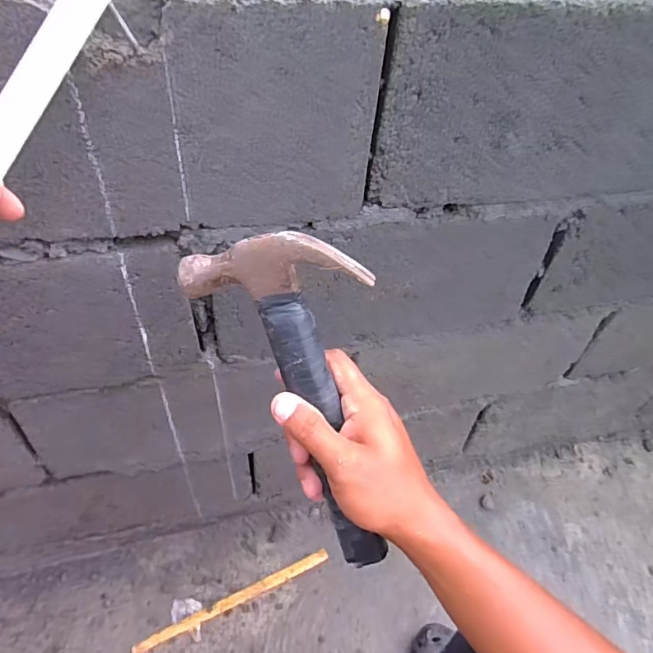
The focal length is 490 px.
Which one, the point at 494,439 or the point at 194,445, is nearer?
the point at 194,445

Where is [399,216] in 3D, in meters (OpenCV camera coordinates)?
(0.074, -0.112, 0.494)

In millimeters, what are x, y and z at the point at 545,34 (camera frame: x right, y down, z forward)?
(177, -236, 383)

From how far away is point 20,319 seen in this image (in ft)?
1.556

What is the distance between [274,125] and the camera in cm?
39.0

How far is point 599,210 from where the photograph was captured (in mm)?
556

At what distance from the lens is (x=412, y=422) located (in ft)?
2.848

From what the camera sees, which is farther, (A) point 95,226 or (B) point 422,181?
(B) point 422,181

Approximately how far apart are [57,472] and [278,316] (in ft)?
1.714

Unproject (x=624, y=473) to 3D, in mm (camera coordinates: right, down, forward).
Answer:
(646, 317, 1083)

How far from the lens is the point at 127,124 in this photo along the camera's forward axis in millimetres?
361

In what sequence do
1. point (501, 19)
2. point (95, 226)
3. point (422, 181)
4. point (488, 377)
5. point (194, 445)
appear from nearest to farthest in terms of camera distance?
point (501, 19) → point (95, 226) → point (422, 181) → point (194, 445) → point (488, 377)

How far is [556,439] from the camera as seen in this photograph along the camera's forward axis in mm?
1079

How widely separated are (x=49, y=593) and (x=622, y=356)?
106.4 centimetres

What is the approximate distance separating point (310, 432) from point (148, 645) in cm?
71.0

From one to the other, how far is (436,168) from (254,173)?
171mm

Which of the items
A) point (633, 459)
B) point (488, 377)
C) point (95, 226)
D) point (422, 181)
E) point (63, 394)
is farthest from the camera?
point (633, 459)

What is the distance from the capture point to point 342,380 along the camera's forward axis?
1.164 ft

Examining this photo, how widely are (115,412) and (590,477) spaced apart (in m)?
0.960

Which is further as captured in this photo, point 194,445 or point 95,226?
point 194,445

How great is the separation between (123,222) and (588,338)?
0.704 meters

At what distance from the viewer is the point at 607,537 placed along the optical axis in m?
0.996

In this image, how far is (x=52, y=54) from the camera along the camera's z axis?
279mm
